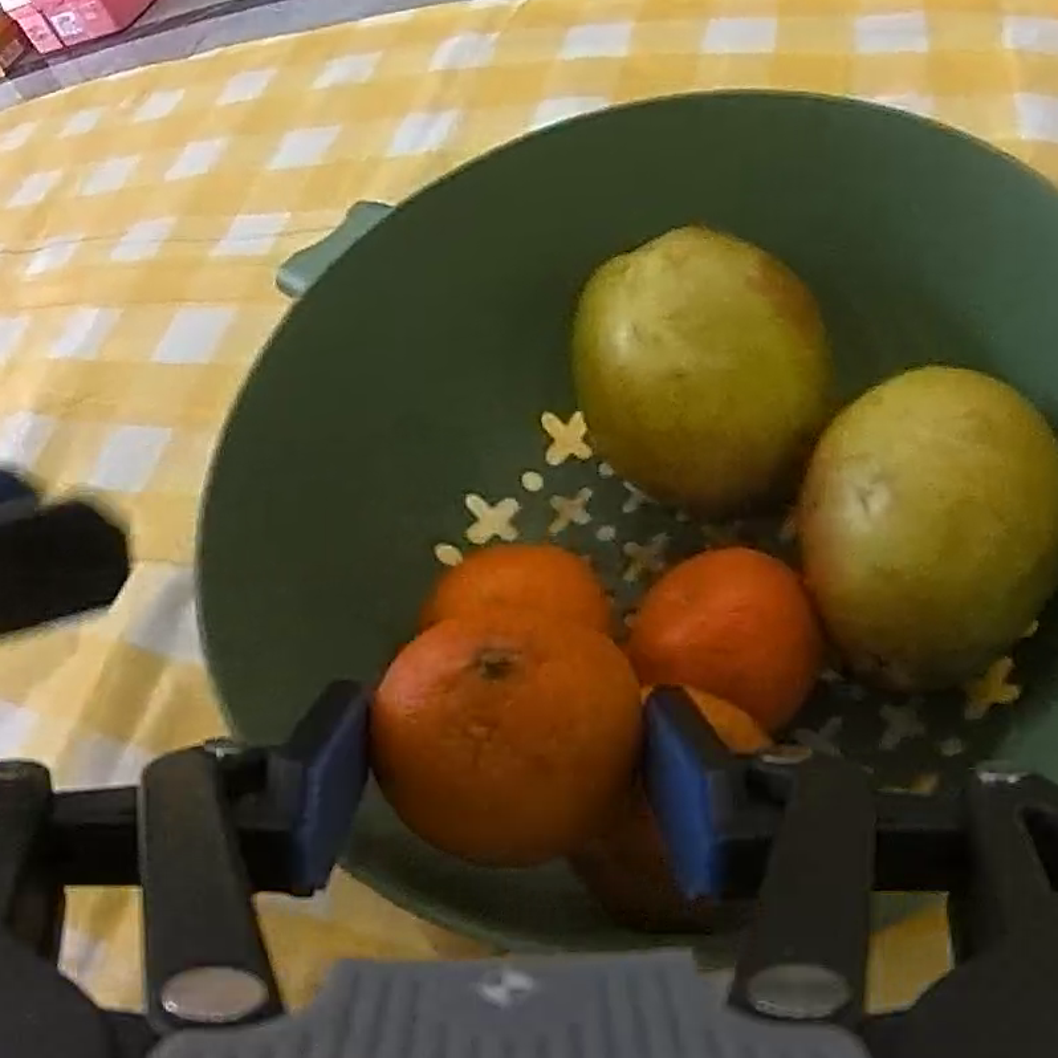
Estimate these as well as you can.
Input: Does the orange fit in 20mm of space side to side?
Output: no
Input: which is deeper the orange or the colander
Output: Farther: the colander
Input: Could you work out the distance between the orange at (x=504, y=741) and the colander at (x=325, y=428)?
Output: Roughly 123mm in a straight line.
